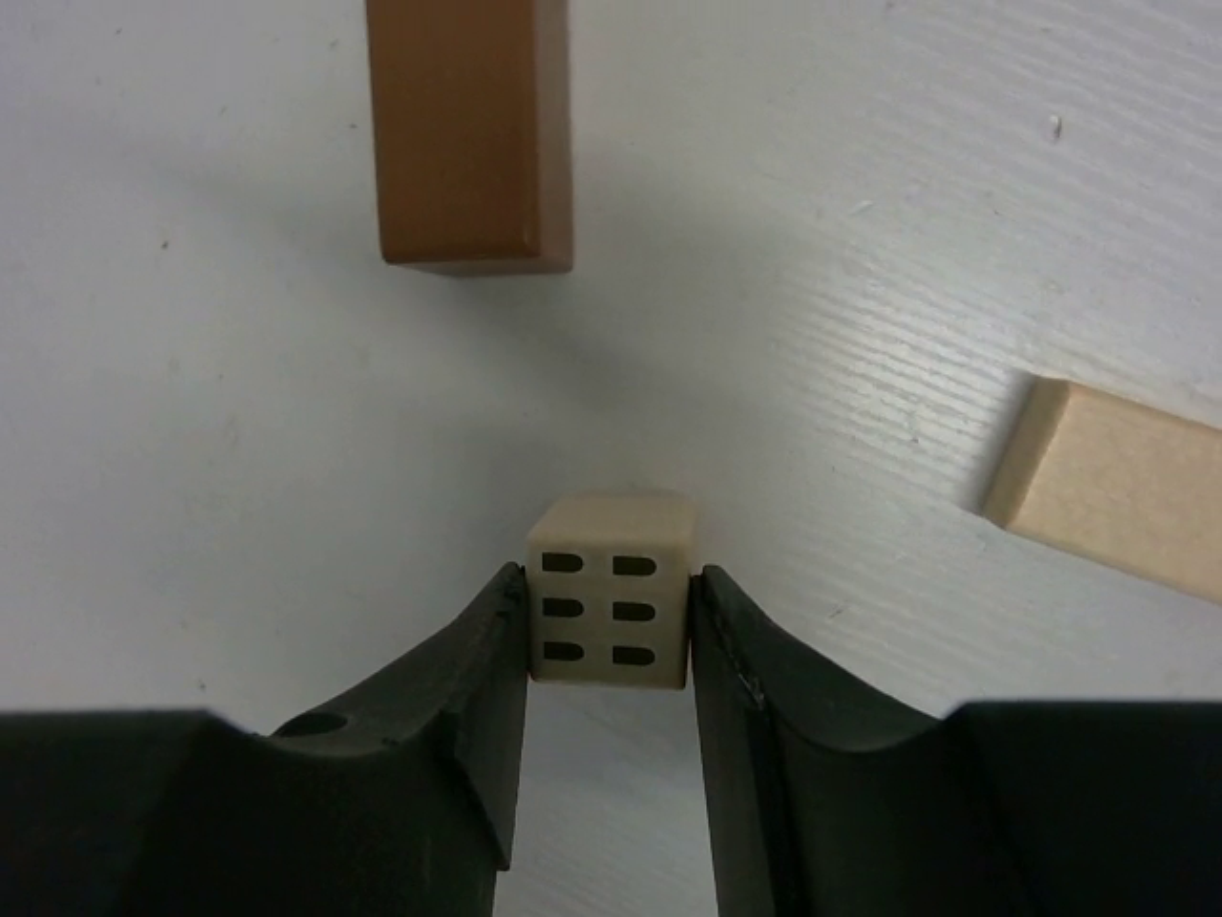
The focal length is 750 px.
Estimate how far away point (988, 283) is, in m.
0.144
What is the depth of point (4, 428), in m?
0.183
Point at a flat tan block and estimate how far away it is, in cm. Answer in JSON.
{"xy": [1117, 505], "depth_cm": 13.2}
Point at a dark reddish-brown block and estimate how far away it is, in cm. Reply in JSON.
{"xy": [472, 134], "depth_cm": 12.6}
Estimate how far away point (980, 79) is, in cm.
13.9
